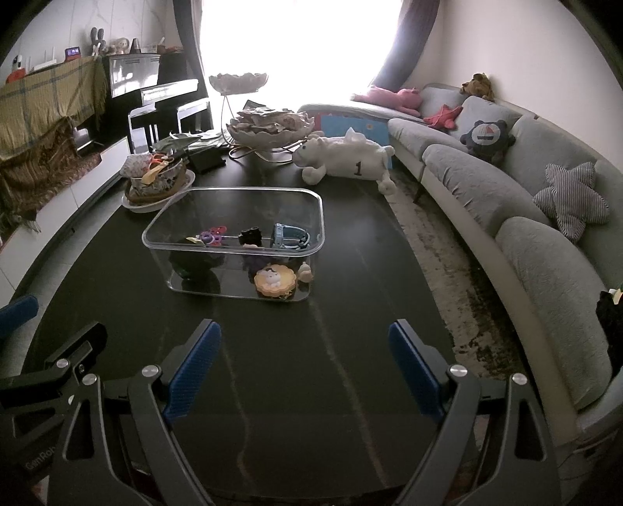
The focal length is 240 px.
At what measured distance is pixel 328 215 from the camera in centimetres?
48.4

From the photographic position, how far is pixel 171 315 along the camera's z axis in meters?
0.285

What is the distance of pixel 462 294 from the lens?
0.847m

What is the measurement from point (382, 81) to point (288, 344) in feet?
9.517

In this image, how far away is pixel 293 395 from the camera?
226mm

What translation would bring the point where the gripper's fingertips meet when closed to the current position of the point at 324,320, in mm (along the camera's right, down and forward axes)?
(25, 50, 172)

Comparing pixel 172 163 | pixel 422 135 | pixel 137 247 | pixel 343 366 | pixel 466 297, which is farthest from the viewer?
pixel 422 135

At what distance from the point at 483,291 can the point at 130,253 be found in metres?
1.250

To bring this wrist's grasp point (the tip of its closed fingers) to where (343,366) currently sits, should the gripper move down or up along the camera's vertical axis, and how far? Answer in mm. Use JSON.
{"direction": "down", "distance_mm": 95}

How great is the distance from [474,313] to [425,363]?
971mm

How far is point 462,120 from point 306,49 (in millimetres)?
1794

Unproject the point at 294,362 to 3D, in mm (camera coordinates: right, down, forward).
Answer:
(-11, 126, 256)

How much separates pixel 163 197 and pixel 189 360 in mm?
522

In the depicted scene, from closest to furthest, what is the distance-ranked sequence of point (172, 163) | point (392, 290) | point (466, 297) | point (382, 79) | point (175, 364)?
point (175, 364) < point (392, 290) < point (172, 163) < point (466, 297) < point (382, 79)

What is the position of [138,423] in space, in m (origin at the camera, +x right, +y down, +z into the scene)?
(-0.046, 0.048, 0.041)

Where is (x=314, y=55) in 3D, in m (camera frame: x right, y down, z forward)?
(0.102, -2.182, 1.970)

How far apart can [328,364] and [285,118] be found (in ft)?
2.181

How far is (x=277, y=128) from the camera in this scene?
60.1cm

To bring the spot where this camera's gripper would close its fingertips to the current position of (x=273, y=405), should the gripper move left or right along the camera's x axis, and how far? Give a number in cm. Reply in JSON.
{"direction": "left", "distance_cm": 3.4}

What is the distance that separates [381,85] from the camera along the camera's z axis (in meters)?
2.135

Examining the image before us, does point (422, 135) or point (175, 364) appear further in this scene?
point (422, 135)

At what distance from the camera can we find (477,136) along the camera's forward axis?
1111 millimetres

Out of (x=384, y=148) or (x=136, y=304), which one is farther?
(x=384, y=148)

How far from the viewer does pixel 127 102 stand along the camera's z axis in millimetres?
1098

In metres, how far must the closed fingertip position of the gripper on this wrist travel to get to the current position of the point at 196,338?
0.061

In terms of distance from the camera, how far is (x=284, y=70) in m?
2.101

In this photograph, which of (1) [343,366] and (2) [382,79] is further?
(2) [382,79]
